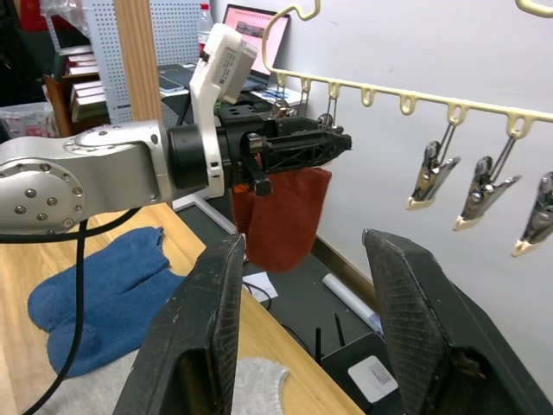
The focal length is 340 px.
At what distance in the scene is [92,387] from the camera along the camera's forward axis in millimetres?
301

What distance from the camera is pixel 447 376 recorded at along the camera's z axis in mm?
61

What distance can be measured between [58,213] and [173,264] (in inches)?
9.33

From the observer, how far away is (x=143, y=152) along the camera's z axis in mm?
234

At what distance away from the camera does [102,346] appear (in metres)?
0.33

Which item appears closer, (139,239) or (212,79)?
(212,79)

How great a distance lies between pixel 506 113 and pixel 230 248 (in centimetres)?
18.2

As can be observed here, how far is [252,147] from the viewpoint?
24.5 centimetres

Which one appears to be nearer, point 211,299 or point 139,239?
point 211,299

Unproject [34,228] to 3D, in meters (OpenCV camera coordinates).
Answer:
(-0.158, 0.016, 0.214)

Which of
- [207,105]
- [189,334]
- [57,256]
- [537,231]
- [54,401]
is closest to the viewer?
[189,334]

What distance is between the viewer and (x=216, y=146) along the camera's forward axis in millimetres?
241

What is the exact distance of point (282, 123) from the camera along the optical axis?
0.28 metres

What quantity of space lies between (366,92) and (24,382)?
399 millimetres

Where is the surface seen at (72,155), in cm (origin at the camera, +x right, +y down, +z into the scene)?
(-13.3, -3.1, 21.4)

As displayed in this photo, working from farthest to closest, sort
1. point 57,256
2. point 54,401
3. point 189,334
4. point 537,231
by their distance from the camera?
point 57,256, point 54,401, point 537,231, point 189,334

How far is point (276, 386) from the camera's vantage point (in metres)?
0.32

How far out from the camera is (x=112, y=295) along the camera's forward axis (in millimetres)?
385

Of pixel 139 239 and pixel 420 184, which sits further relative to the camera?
pixel 139 239

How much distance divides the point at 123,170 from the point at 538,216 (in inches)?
10.21

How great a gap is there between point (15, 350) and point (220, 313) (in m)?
0.39

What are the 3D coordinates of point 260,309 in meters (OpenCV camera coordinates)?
(-0.021, 0.124, 0.395)

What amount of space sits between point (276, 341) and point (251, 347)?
27 millimetres
